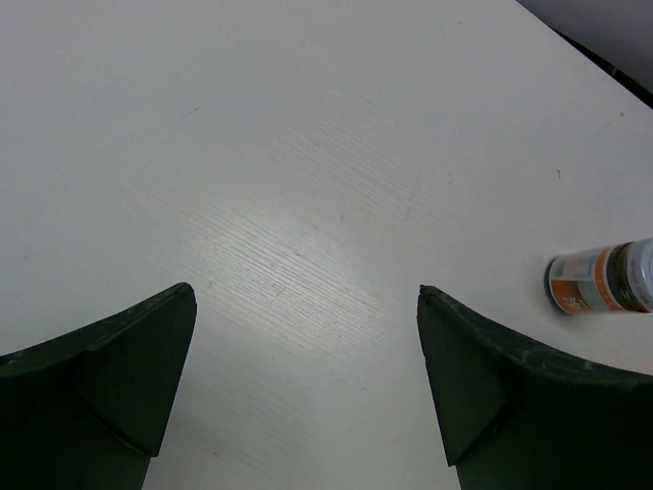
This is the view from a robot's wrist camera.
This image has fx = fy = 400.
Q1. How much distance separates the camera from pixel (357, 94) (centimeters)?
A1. Roughly 38.2 centimeters from the viewpoint.

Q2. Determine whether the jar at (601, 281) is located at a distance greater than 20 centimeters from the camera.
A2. yes

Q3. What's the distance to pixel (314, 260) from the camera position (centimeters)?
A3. Somewhere near 33.9 centimeters.

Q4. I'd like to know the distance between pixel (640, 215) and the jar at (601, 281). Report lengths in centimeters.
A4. approx 18.1 centimeters

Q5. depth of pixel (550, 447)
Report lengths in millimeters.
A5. Roughly 66 millimeters from the viewpoint.

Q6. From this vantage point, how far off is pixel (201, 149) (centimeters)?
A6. Approximately 33.1 centimeters.

